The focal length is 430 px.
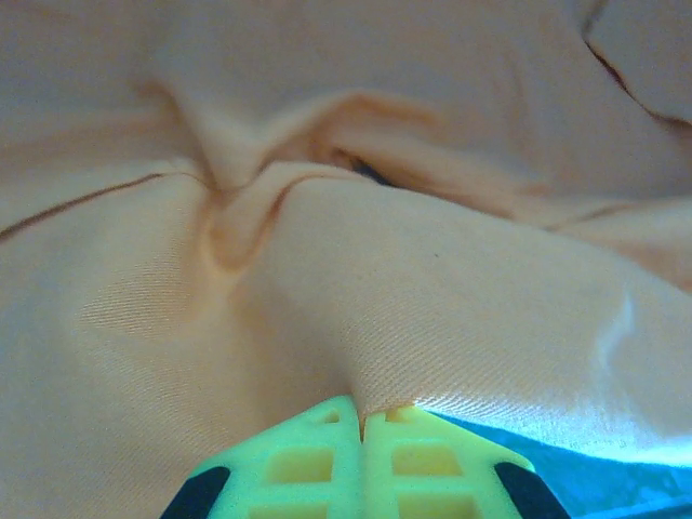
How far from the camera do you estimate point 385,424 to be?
0.248 feet

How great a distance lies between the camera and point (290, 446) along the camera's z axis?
2.76 inches

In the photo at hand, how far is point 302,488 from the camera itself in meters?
0.058

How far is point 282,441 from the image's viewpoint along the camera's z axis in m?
0.071

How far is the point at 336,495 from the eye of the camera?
2.20 inches

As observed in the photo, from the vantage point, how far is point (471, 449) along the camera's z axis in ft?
0.217

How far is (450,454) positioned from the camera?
67 millimetres
